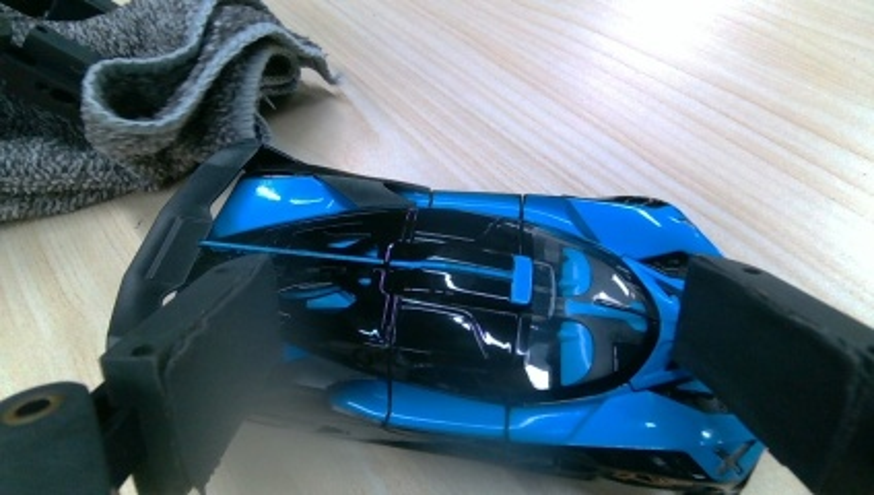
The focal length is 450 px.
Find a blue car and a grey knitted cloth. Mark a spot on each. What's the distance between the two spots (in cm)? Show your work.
Blue car: at (481, 304), depth: about 9.4 cm
Grey knitted cloth: at (200, 56), depth: about 13.8 cm
Offset across the image: about 10.8 cm
Depth offset = 13.8 - 9.4 = 4.4 cm
Distance = sqrt(offset across the image^2 + depth offset^2) = sqrt(10.8^2 + 4.4^2) = 11.7 cm
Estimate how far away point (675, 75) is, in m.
0.178
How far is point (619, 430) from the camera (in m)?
0.088
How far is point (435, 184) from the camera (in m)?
0.155
